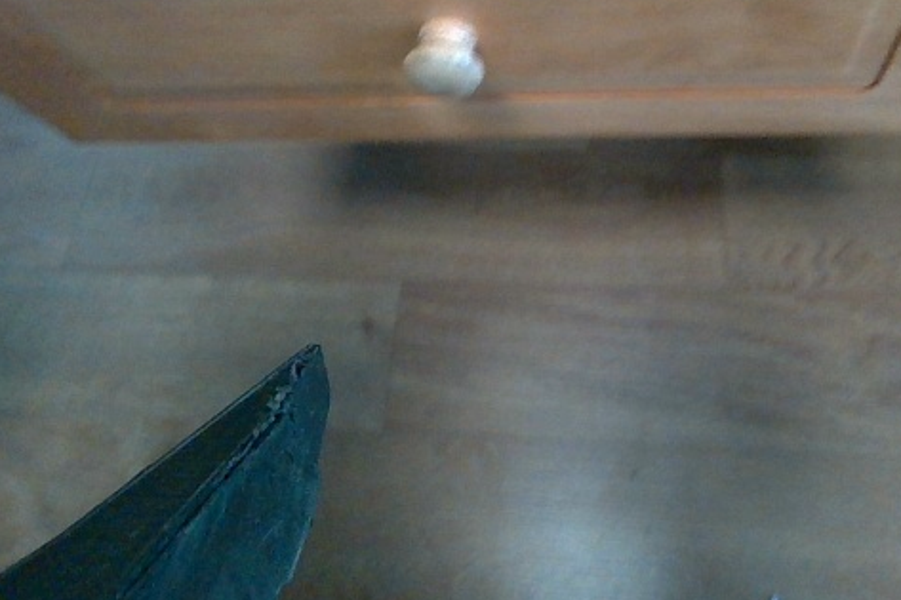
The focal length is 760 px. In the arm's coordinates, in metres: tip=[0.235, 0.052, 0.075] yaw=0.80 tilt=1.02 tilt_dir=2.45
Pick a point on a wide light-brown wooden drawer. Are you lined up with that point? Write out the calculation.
Wide light-brown wooden drawer: at (675, 14)
Going straight down, the gripper lands at: (652, 548)
Offset right in the image ≈ 0.015 m
Offset up in the image ≈ 0.132 m
Image right, in the arm's axes = (cos(yaw), sin(yaw)) = (cos(0.80), sin(0.80)) = (0.697, 0.717)
Image up, in the arm's axes = (-sin(yaw), cos(yaw)) = (-0.717, 0.697)
Move = offset right * image right + offset up * image up = 0.015 * (0.697, 0.717) + 0.132 * (-0.717, 0.697) = (-0.084, 0.103) m
New position = tip + move = (0.235, 0.052) + (-0.084, 0.103) = (0.151, 0.155) m
Distance to move = sqrt((-0.084)^2 + 0.103^2) = 0.133 m
Lined up (within 0.02 m)? 0.133 >= 0.02, so no
